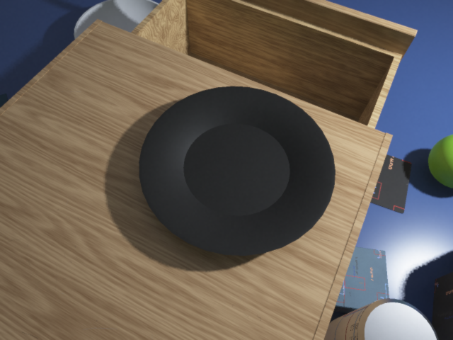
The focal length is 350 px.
> Camera-to-point (88, 136) range, in cm? Number only.
31.6
> Checking: how far is the plate at pixel (236, 171) from my camera right now, in cm? Number only.
29.7
> Can you tell me whether point (434, 231) or point (257, 317) is closer to the camera?
point (257, 317)
> How far from the camera would you say the card at pixel (393, 184) is, in cm? Number only.
48.9
> Let me check the distance from the card at pixel (393, 184) to the plate at pixel (236, 171). Give it in cm. Number only.
29.5
> What's farther from the viewpoint: point (93, 95) or point (380, 188)?
point (380, 188)
> please estimate depth for point (403, 69)
Give it in cm. Number only.
60.2
